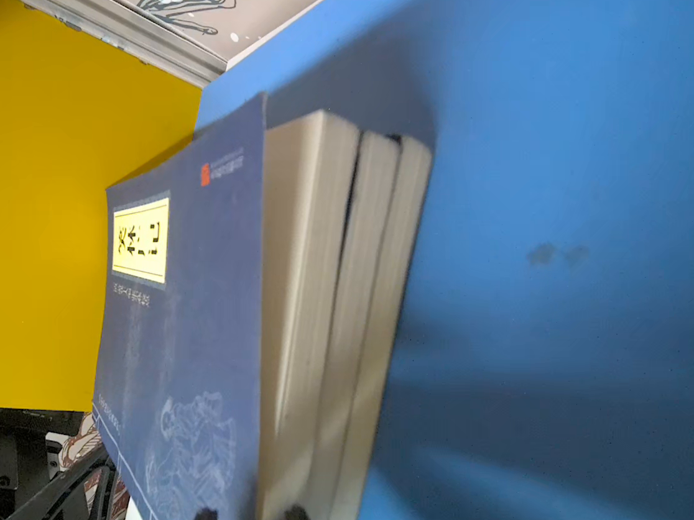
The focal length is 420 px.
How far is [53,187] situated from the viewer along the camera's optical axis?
0.665 ft

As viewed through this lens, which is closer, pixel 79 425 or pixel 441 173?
pixel 441 173

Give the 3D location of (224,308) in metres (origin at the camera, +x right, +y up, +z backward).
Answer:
(-0.031, -0.011, -0.101)

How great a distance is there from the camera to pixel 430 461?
0.10 metres

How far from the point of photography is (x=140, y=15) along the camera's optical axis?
56.3cm

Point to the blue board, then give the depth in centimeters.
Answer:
(623, 245), 8.7 centimeters

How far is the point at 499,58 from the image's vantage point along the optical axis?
112 millimetres

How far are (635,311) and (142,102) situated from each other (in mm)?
247

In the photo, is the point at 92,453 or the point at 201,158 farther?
the point at 92,453

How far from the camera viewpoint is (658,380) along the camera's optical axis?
80mm

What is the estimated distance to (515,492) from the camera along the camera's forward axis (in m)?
0.09

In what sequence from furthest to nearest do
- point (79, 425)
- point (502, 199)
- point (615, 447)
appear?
point (79, 425) > point (502, 199) > point (615, 447)

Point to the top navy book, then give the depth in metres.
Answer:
[191,309], 0.119 metres

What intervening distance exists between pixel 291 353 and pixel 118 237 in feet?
0.53

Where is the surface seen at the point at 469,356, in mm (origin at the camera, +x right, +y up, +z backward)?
(26, -21, -101)

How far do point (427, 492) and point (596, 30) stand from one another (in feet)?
0.32

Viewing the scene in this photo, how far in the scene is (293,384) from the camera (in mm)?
90

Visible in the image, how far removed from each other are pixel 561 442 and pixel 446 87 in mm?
82

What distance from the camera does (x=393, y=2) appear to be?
0.14m
